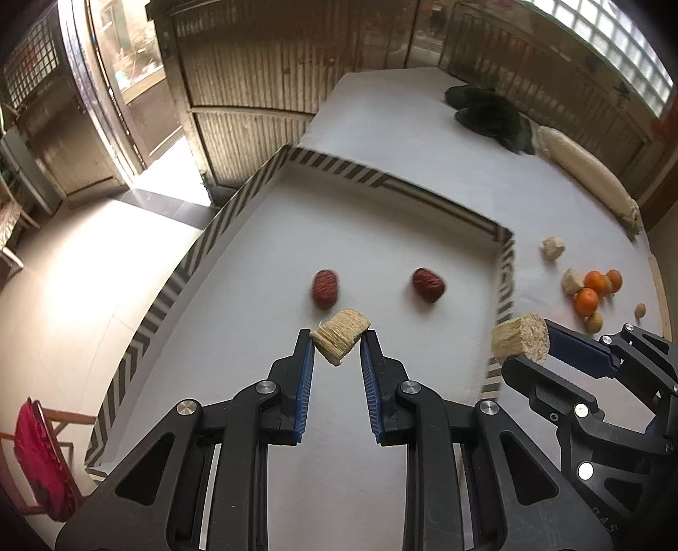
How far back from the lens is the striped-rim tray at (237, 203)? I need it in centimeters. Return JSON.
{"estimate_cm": 18.9}
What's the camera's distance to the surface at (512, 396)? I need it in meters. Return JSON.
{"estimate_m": 0.158}
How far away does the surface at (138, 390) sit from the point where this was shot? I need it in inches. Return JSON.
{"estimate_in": 5.4}
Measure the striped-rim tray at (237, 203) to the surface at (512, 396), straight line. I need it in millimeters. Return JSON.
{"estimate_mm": 268}
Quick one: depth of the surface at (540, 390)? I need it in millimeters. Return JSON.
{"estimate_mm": 79}
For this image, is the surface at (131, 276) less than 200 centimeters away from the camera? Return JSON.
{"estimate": true}
